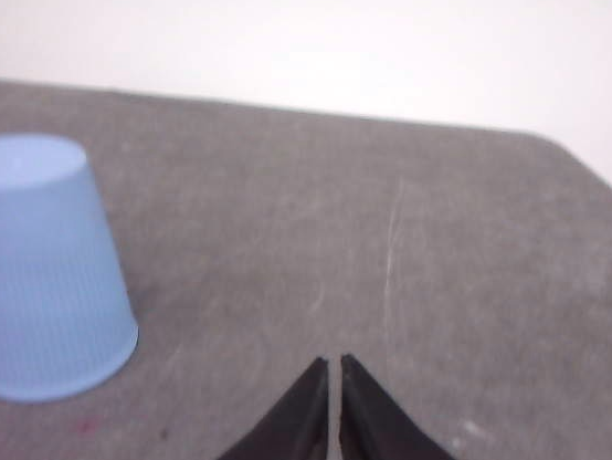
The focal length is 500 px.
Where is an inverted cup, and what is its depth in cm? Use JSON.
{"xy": [41, 267], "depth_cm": 22.0}
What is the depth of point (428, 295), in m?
0.360
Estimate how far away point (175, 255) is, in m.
0.363
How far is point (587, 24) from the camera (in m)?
0.636
